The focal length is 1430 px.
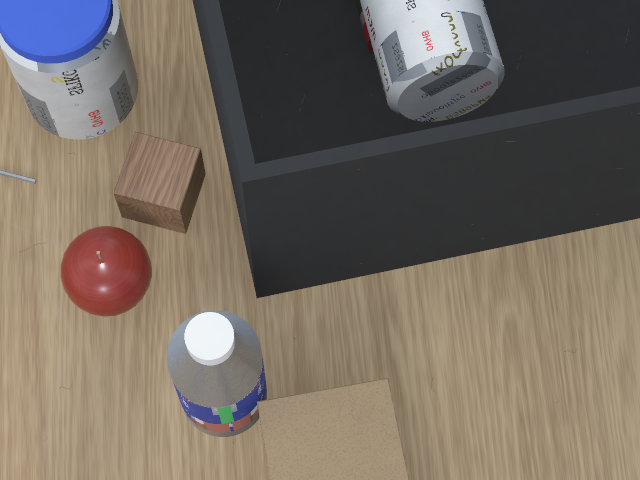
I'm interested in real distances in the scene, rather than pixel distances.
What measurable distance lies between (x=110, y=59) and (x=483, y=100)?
0.842 ft

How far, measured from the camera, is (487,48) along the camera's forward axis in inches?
36.62

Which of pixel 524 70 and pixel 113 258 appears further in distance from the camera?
pixel 524 70

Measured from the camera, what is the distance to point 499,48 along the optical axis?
3.587 feet

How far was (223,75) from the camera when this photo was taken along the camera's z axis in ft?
2.769

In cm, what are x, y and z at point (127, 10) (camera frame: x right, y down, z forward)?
(-14.9, -17.8, 110.7)

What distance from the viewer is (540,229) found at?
1023 millimetres

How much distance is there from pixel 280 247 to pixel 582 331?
0.236 m

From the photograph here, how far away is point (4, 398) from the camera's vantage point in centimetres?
100.2

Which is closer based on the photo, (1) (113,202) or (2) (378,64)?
(2) (378,64)

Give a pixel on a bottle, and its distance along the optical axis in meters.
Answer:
(217, 372), 0.880 meters

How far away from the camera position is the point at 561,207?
0.988 metres

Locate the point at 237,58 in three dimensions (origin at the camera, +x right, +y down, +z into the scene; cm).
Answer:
(-6.3, -13.8, 109.0)

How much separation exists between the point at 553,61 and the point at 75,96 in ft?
1.188

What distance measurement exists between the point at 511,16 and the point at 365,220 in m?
0.266

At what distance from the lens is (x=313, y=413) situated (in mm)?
945

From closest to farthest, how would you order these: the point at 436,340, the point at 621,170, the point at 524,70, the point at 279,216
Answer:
the point at 279,216, the point at 621,170, the point at 436,340, the point at 524,70

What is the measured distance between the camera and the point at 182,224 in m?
1.025
